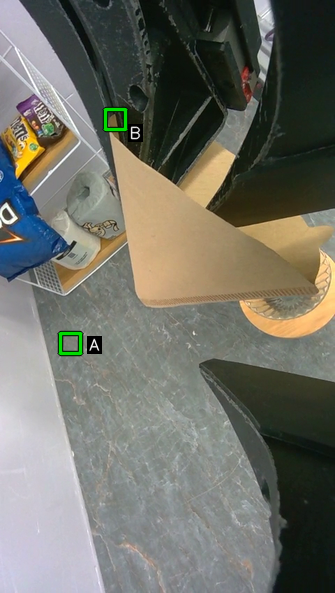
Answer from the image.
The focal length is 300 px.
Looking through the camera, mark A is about 69.9 centimetres away.
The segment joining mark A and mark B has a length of 63.8 centimetres.
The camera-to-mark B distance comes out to 12.7 centimetres.
